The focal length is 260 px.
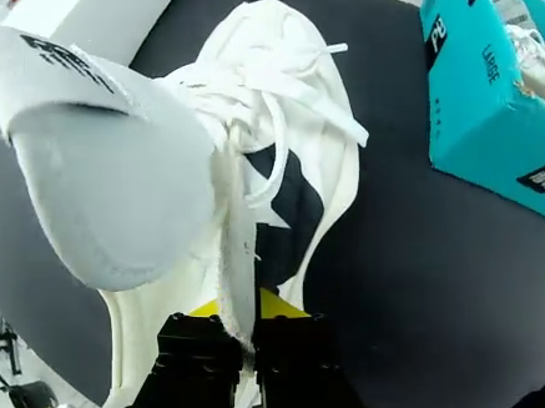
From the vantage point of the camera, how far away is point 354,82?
27.1cm

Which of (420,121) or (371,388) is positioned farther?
(420,121)

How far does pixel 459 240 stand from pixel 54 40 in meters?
0.479

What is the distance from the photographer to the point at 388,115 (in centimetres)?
26.1

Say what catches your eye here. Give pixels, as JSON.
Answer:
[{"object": "cream shoe", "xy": [261, 151]}, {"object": "teal shoebox", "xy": [498, 89]}]

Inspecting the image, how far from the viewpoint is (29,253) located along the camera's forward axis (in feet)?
0.876

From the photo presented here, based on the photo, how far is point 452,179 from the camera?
241 millimetres

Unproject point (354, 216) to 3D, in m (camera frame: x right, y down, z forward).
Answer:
(0.079, 0.012, 0.244)

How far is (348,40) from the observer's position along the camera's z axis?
28.4 cm

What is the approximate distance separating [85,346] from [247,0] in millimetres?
538

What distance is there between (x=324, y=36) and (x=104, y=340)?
0.468m

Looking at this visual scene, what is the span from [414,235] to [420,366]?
0.468 feet

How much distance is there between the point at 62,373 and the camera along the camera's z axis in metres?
0.230

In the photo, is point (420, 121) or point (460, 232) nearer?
point (460, 232)

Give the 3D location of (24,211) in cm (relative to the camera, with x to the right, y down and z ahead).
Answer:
(-39.2, 1.6, 28.1)

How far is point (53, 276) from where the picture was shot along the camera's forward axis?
257 mm

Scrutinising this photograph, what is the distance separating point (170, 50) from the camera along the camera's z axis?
303 mm

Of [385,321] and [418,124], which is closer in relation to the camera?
[385,321]
